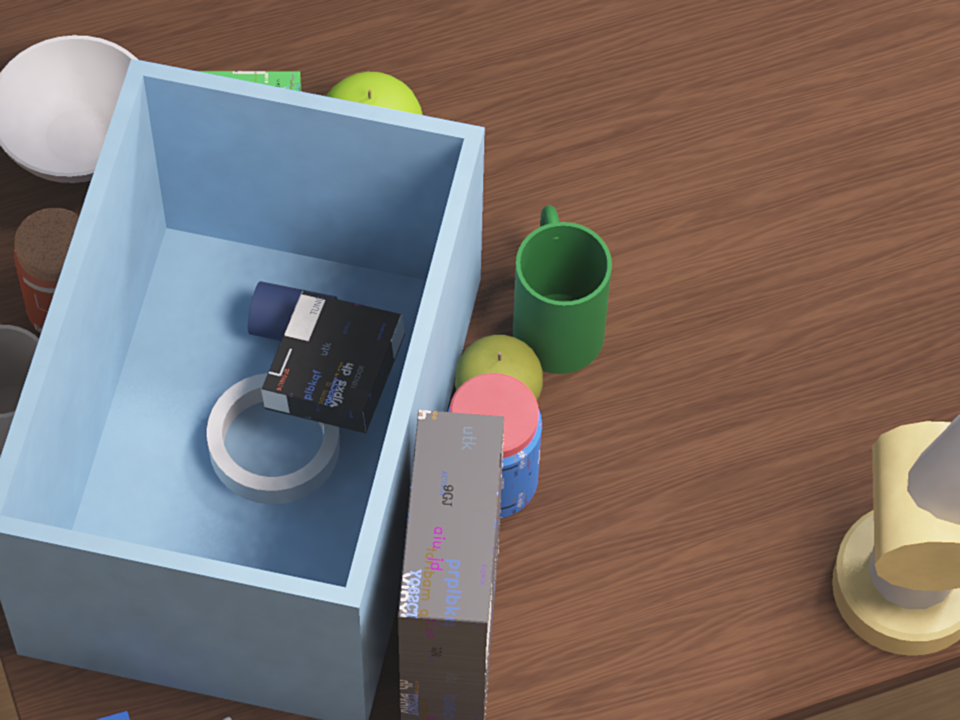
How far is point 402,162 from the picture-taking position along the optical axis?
2.236m

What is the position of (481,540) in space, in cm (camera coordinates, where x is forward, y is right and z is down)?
(204.4, 0.1, 12.0)

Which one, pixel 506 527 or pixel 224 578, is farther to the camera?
pixel 506 527

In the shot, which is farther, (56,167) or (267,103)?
(56,167)

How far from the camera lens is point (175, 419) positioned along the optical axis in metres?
2.323

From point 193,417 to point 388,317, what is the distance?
0.172m

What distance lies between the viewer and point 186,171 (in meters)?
2.316

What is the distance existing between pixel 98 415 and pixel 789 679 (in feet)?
1.790

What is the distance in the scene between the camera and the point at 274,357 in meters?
2.267

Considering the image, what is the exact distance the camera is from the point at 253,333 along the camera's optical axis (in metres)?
2.337

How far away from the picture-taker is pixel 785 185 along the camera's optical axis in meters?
2.430

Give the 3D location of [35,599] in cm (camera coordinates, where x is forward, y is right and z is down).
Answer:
(213.3, -30.8, 16.6)

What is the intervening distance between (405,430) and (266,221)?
337mm

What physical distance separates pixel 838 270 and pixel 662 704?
0.390 metres

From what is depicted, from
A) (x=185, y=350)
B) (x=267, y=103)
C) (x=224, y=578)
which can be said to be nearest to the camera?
(x=224, y=578)

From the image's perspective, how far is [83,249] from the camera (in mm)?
2141

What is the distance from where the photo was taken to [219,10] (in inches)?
98.43

